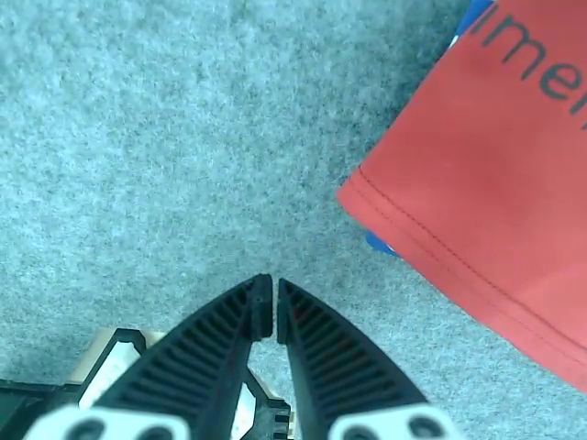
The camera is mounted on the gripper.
Along the camera's viewing axis, the red shirt seen at (x=485, y=183) is 0.153 metres out.
The camera sees the surface at (x=516, y=352) at a depth of 0.257 metres.
Of the surface at (x=528, y=203) and the surface at (x=322, y=415), the camera is closer to the surface at (x=322, y=415).
Comparing the surface at (x=454, y=221) with the surface at (x=6, y=298), the object at greater depth is the surface at (x=6, y=298).
The straight-line distance between the surface at (x=528, y=203) and the red shirt seen at (x=485, y=183) is 0.017 metres.
The z-distance from the camera to the surface at (x=431, y=225) is 0.164 metres.
Relative to the camera, the surface at (x=368, y=424) sits at a depth of 0.074 metres.
